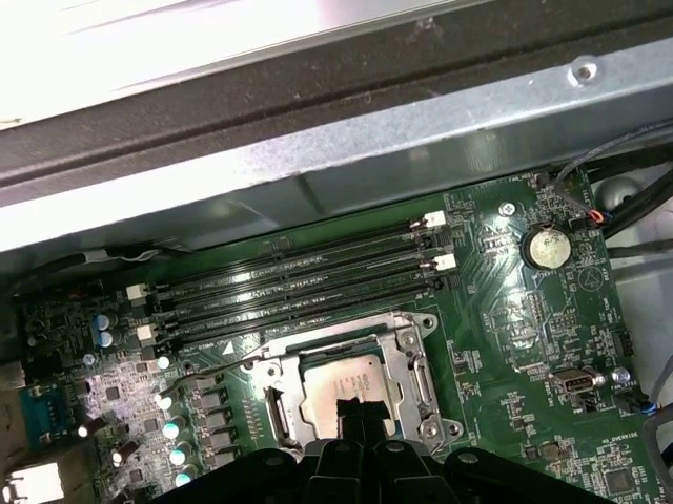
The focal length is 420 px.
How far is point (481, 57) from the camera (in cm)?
6.2
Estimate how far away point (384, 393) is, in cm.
20.3
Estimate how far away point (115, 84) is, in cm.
24.5
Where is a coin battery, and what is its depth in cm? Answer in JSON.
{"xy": [547, 248], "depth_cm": 20.2}
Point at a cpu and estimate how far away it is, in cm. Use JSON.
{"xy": [341, 378], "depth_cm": 20.4}
